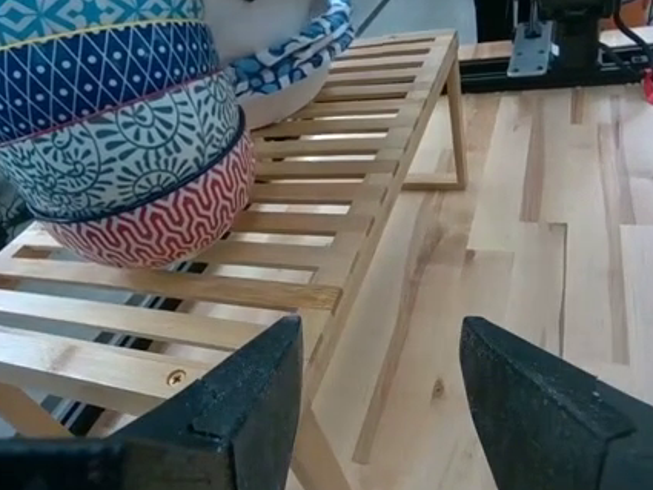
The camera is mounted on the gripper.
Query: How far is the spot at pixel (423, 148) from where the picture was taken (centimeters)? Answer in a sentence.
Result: The spot at pixel (423, 148) sits 62.9cm from the camera.
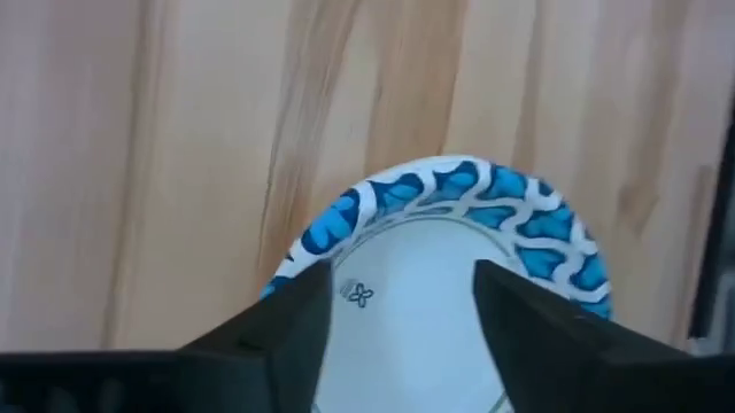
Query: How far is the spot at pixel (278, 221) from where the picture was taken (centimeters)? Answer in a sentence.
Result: The spot at pixel (278, 221) sits 18.7cm from the camera.
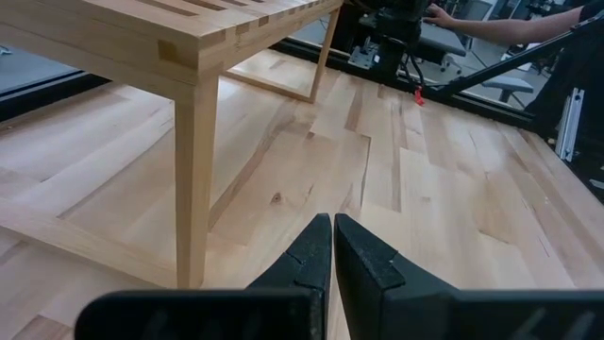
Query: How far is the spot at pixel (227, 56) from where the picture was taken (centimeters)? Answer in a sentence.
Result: The spot at pixel (227, 56) sits 12.7cm from the camera.
